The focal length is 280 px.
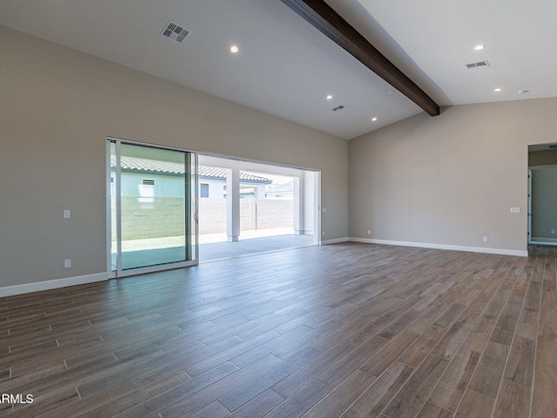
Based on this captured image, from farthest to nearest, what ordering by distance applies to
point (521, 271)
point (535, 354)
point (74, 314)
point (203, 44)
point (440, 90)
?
point (440, 90) > point (521, 271) > point (203, 44) > point (74, 314) > point (535, 354)

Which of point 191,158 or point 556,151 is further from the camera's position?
point 556,151

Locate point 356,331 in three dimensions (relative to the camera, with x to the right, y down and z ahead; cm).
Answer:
(71, 112, 259)

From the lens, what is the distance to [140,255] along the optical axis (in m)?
4.88

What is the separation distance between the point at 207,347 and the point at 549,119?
811 cm

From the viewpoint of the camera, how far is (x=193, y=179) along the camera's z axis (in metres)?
5.56

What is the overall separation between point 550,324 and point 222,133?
554 centimetres

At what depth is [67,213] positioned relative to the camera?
159 inches

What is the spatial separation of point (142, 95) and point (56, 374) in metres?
4.14

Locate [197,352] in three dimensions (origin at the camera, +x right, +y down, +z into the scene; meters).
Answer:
(-0.64, 1.13, 2.21)

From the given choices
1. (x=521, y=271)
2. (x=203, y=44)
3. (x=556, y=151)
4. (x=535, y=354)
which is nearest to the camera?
(x=535, y=354)

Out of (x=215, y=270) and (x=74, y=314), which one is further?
(x=215, y=270)

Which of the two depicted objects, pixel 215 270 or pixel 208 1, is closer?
pixel 208 1

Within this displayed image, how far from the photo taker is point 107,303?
3.33m

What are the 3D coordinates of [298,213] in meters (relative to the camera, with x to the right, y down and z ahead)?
(0.83, 0.21, 12.08)

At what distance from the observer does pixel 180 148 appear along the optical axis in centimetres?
519

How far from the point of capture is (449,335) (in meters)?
2.54

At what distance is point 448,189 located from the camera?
7.39 meters

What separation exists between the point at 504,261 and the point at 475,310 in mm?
3700

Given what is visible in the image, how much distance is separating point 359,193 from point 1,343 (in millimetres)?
8508

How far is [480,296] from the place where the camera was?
365cm

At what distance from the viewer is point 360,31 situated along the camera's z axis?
4211 mm

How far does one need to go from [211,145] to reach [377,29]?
341 centimetres
